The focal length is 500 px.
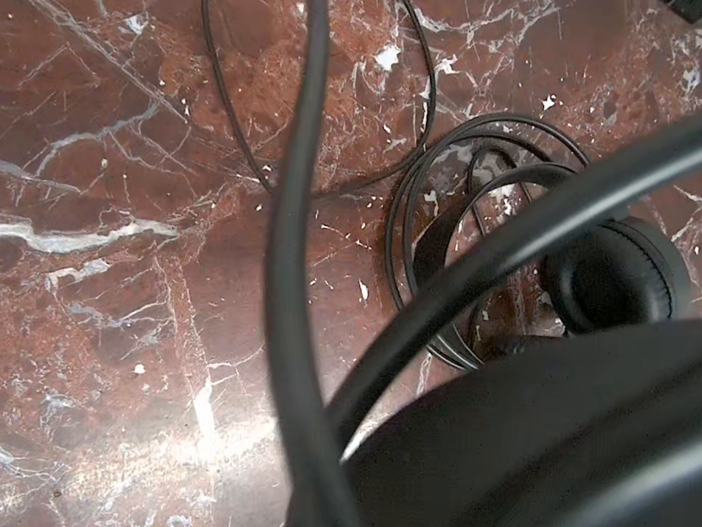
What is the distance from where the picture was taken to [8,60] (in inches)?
10.49

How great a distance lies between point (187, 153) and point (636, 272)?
0.32 m

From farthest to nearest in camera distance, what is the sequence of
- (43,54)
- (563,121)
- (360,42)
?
(563,121) → (360,42) → (43,54)

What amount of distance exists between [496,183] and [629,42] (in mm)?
216

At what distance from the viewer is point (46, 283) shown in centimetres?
27.6

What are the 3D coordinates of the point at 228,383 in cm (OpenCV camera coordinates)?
(-8.5, 7.7, 32.8)

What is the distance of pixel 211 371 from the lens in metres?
0.32

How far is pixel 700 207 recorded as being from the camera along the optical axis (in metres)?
0.55

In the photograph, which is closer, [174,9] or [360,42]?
[174,9]

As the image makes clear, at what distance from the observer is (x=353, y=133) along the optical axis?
0.37 meters

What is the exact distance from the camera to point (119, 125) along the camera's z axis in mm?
294

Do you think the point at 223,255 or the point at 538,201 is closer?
the point at 538,201

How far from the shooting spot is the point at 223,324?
1.069 ft

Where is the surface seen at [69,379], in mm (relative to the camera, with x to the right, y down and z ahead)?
(-172, 66, 282)

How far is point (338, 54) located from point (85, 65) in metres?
0.17

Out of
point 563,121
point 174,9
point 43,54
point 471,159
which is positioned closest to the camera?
point 43,54

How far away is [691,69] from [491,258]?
0.59 m

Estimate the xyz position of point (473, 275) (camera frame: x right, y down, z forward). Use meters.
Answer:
(0.016, 0.002, 0.069)

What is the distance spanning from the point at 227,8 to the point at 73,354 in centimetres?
22.5

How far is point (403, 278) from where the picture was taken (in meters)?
0.39

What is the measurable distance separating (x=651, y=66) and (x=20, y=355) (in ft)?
1.88

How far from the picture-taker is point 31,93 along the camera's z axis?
272mm

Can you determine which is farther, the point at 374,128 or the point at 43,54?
the point at 374,128
